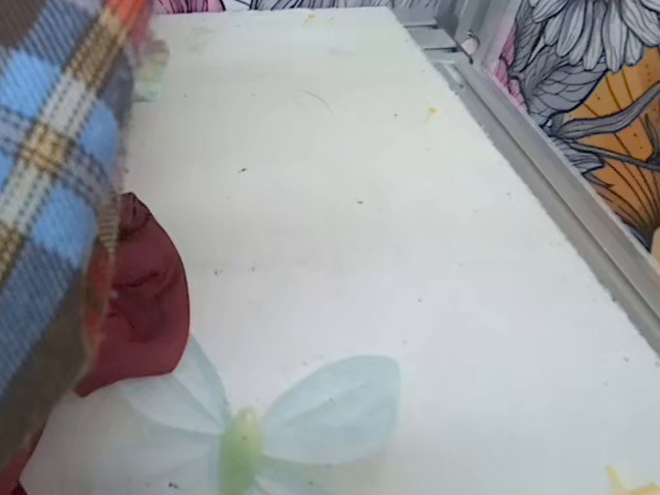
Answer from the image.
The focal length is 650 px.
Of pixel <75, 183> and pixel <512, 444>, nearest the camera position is pixel <75, 183>.
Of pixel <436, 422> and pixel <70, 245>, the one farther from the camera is pixel <436, 422>.
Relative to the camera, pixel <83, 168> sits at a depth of 7.7 centimetres.
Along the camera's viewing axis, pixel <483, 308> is 28.6 centimetres out.
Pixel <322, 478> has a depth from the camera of 21.9 centimetres.
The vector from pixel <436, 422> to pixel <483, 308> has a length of 5.9 centimetres.
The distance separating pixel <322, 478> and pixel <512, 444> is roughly 6.8 centimetres.
